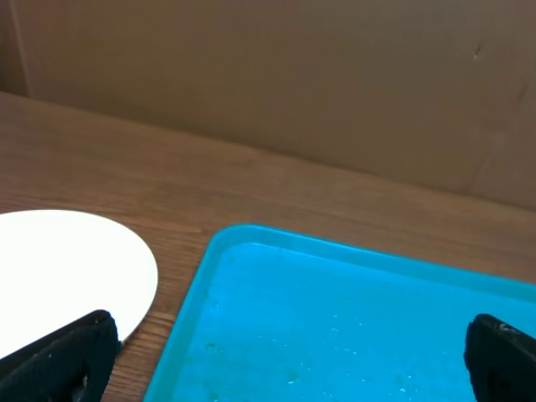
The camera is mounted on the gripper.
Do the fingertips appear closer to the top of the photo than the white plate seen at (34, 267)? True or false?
False.
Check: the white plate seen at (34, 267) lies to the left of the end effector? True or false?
true
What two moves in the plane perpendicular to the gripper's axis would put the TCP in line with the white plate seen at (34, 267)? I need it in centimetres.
Aligning the claw with the white plate seen at (34, 267) in the gripper frame takes 21.3 centimetres left and 10.7 centimetres down.
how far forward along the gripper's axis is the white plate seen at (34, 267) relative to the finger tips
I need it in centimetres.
17.1 centimetres forward.
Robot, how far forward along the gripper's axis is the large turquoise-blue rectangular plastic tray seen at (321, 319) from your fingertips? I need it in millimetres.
Roughly 170 millimetres.
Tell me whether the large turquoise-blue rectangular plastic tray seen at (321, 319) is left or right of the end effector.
Pretty sure it's right.
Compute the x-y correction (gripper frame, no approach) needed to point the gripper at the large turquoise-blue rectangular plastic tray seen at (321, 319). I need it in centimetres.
It's 2.6 centimetres right and 16.1 centimetres down in the gripper's frame.
